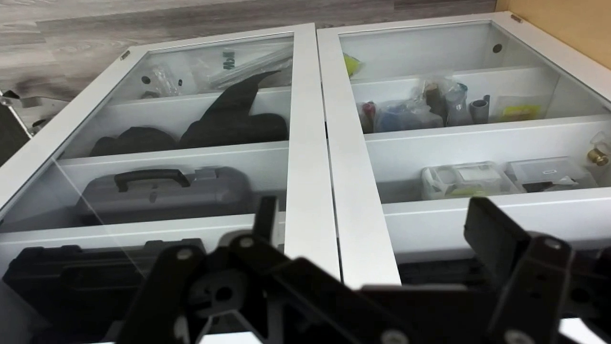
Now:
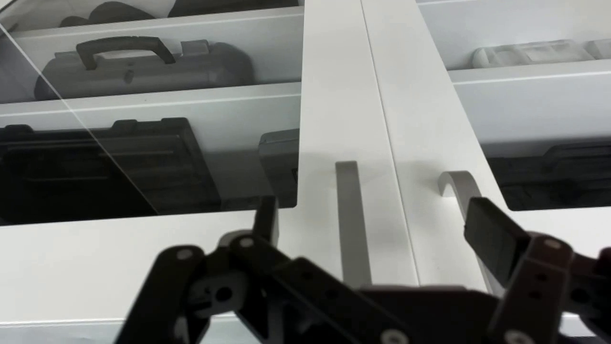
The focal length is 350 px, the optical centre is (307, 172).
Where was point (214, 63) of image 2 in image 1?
[220, 186]
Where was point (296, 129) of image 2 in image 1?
[282, 244]
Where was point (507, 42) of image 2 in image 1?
[446, 163]
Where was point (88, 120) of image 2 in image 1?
[123, 241]
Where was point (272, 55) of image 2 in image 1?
[265, 174]
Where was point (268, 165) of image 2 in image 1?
hidden
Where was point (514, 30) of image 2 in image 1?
[449, 155]
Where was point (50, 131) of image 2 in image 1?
[94, 249]
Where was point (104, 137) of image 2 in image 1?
[136, 256]
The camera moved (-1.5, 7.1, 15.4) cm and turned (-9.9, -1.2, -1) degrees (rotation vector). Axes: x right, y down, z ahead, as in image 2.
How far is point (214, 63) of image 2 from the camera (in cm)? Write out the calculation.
Same point in image 1: (220, 186)
Lens distortion: small
Without the rotation = (220, 186) rotated by (9.9, 1.2, 1) degrees = (227, 124)
Disparity in y = 124 - 63 = 61 px
Pixels from centre = 124 - 172 = -48 px
Depth = (focal length * move down - pixels from centre * move ahead) / disparity = (350 * 7.1 - (-48) * 15.4) / 61 = (2485 - (-739.2)) / 61 = 3224.2 / 61 = 52.9 cm
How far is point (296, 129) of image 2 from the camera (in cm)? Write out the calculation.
Same point in image 1: (282, 244)
Lens distortion: small
Without the rotation = (282, 244) rotated by (9.9, 1.2, 1) degrees = (289, 182)
Disparity in y = 182 - 129 = 53 px
Pixels from centre = 182 - 172 = 10 px
Depth = (focal length * move down - pixels from centre * move ahead) / disparity = (350 * 7.1 - 10 * 15.4) / 53 = (2485 - 154) / 53 = 2331 / 53 = 44.0 cm
